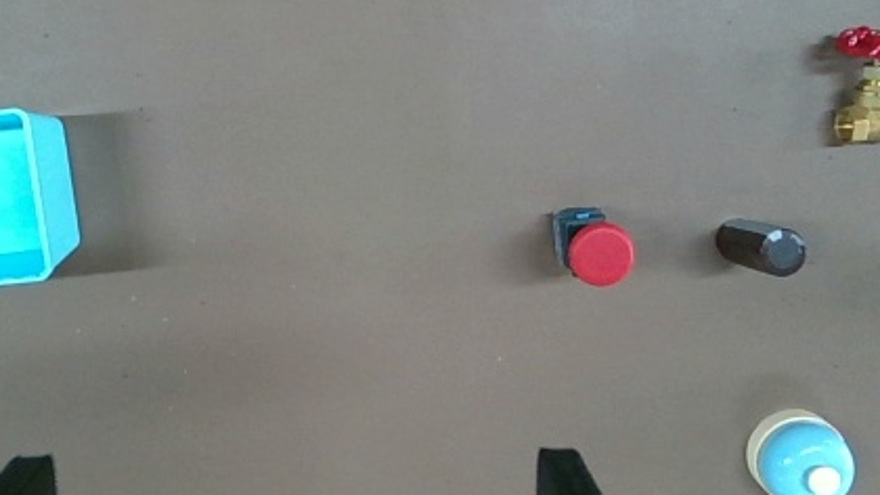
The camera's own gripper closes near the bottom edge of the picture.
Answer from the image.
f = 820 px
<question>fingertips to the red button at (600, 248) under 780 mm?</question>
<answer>yep</answer>
